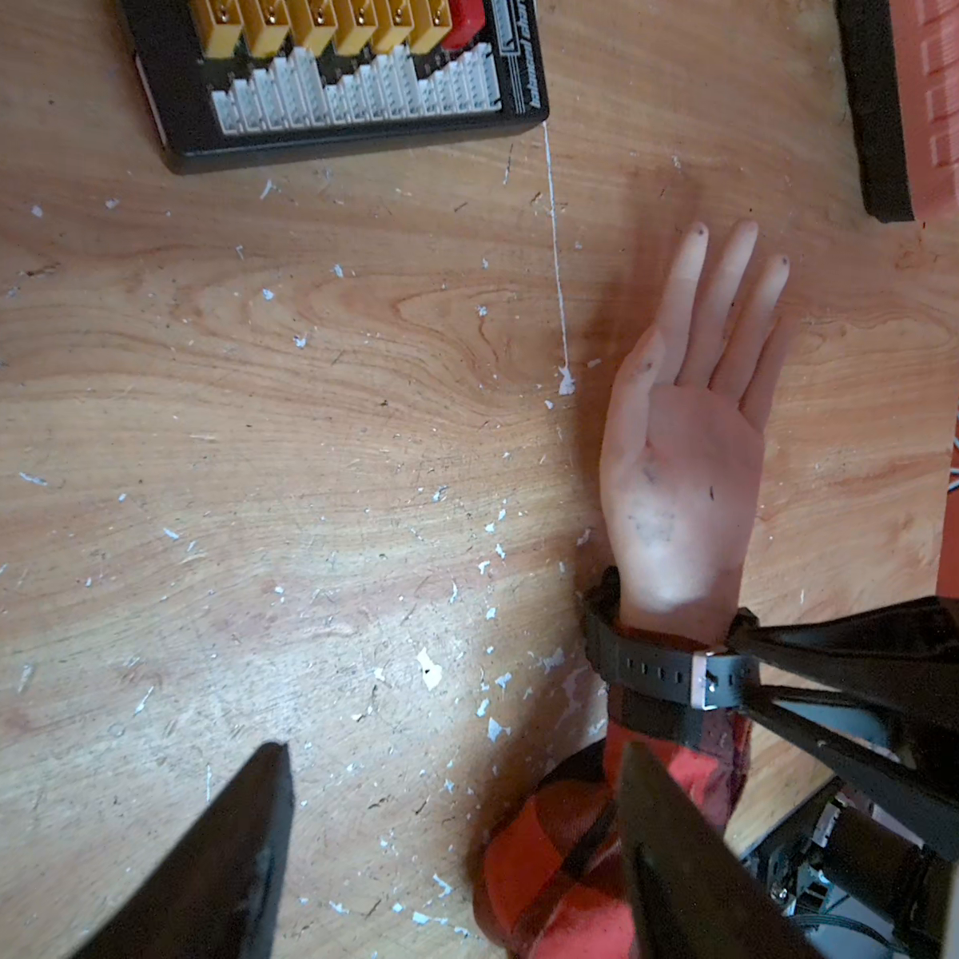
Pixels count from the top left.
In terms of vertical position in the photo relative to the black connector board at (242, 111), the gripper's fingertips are further down.
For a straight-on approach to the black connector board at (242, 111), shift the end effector 6.0 cm to the left and 10.3 cm up.
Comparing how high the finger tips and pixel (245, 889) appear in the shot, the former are higher.
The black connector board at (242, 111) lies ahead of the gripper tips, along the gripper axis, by 12.0 cm.
